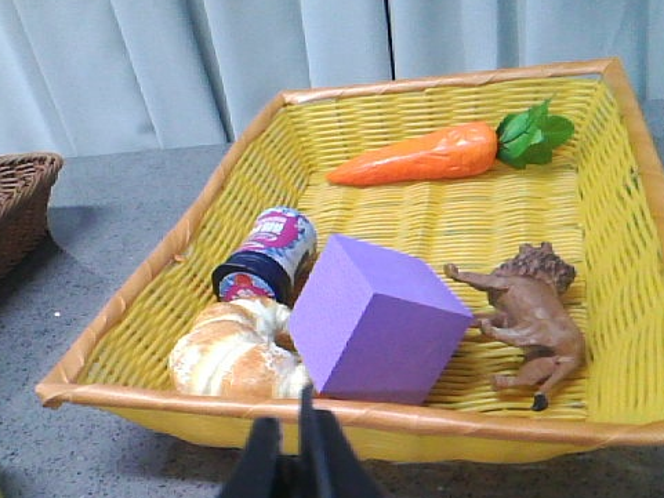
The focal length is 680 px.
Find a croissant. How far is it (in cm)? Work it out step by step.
Location: (229, 357)
Edge pixels: (173, 348), (286, 348)
Apparent size = 286 − 173 = 113 px
Real size ≈ 5.9 cm
Depth = focal length × real size / apparent size = 680 × 5.9 / 113 = 35.5 cm
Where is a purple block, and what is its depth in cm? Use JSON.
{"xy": [377, 323], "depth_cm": 30.9}
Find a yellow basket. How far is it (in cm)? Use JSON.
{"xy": [601, 203], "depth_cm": 43.7}
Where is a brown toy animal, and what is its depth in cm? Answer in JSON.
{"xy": [530, 320], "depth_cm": 35.0}
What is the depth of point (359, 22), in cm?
67.0
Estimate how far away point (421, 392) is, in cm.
33.8
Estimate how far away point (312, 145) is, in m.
0.602
